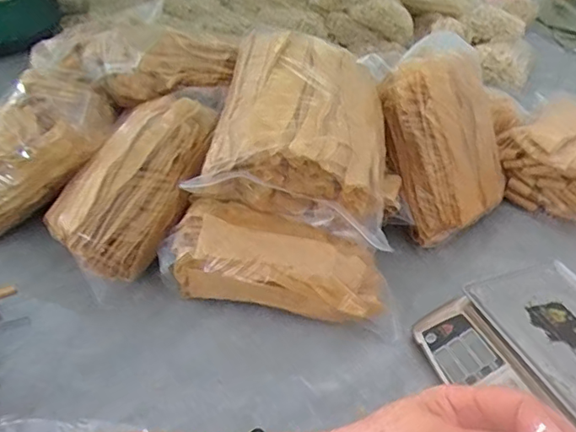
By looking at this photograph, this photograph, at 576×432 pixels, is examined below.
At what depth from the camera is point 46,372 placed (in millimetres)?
989

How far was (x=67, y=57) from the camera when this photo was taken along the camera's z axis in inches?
50.68

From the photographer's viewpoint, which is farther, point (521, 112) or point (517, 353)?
point (521, 112)

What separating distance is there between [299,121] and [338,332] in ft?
1.335

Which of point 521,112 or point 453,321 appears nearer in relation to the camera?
point 453,321

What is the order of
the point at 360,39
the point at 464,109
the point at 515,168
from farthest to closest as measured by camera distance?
1. the point at 360,39
2. the point at 515,168
3. the point at 464,109

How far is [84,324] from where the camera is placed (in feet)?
3.518

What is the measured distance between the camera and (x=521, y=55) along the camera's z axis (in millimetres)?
2022

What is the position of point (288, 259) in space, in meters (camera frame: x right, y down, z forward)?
(0.000, 0.084, 1.011)

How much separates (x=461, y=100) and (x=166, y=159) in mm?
661

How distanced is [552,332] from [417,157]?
17.71 inches

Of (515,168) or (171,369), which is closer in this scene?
(171,369)

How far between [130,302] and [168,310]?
8.0cm

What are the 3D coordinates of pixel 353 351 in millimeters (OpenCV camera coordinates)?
(123, 254, 984)

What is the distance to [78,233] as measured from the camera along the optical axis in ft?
3.446

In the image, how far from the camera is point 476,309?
989 millimetres

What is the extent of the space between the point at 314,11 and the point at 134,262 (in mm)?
1374

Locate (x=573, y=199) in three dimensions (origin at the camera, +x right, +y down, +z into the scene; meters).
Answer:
(0.701, -0.040, 1.286)

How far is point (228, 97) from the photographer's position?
1089 mm

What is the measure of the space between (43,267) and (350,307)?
28.19 inches

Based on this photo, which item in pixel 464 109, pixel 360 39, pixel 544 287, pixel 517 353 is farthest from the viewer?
pixel 360 39

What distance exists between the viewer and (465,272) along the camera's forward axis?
1.226 meters

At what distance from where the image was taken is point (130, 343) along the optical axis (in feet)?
3.335
